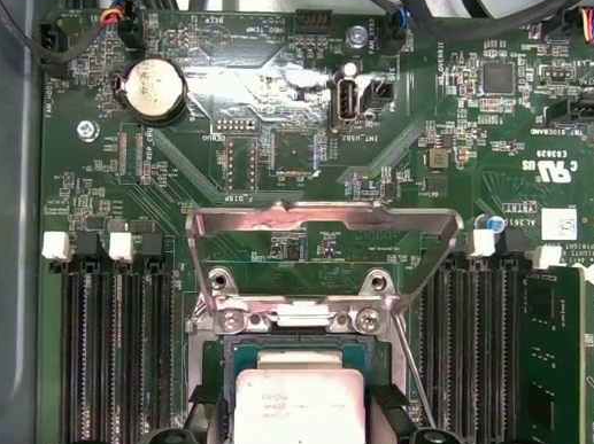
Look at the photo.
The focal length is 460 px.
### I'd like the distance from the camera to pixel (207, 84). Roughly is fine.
16 cm.

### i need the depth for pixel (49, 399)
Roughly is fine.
15 cm.

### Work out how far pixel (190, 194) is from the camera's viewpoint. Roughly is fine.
16 cm.

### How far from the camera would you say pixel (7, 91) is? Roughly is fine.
14 cm.

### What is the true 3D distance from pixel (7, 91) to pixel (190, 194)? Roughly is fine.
7 cm.

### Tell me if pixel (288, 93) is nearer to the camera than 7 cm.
No.

